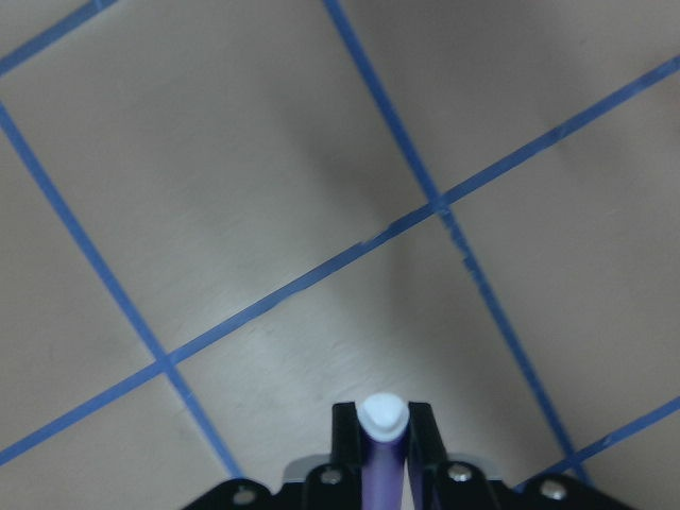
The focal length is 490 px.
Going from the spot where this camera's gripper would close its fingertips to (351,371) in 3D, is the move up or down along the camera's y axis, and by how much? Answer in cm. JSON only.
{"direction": "down", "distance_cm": 3.2}

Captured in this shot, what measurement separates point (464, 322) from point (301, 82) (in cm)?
21.8

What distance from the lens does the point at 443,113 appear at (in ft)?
1.18

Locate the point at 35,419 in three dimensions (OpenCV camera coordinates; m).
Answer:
(-0.240, 0.127, 0.384)

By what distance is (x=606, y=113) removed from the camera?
363 millimetres

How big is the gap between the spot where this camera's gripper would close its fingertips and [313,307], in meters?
0.22

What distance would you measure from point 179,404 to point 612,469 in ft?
1.17

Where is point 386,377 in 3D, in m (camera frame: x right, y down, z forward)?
(0.034, 0.095, 0.388)

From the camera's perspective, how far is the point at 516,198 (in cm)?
37.0

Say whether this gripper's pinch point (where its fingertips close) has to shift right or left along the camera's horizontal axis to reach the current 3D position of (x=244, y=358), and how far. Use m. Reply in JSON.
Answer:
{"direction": "left", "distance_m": 0.088}

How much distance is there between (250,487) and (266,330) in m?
0.28

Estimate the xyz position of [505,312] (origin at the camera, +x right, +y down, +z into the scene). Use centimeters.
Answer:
(12.6, 4.3, 38.3)

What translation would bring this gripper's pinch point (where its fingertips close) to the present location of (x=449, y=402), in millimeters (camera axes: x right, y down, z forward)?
(73, 58, 232)

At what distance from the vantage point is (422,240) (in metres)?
0.37

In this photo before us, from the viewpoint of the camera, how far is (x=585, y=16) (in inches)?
13.87

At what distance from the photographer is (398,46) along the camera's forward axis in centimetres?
35.1

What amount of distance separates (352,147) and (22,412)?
0.33 metres

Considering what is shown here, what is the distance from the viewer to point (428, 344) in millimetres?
385

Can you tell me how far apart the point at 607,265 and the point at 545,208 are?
0.07 metres

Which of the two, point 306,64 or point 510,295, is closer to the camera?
point 306,64

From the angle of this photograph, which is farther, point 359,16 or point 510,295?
point 510,295

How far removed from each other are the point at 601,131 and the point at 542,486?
33.2 cm

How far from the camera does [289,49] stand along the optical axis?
34.9 centimetres

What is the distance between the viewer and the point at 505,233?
37.4cm
